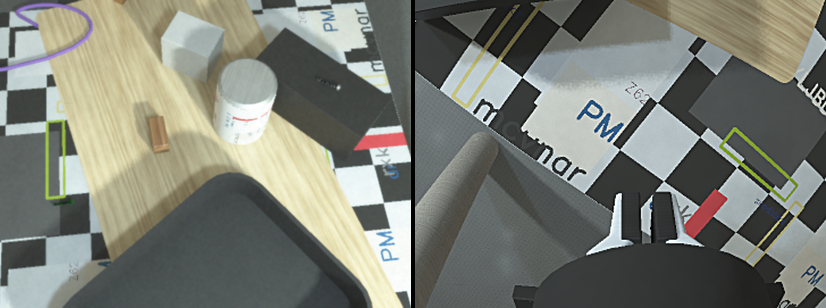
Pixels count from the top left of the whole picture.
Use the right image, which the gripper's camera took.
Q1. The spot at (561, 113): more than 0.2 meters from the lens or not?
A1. Yes

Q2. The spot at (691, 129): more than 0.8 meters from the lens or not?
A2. No

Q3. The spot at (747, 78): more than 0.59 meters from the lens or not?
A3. No

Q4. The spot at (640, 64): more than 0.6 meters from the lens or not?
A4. No

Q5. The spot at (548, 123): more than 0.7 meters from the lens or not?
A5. No

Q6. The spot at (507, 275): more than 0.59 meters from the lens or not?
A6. Yes

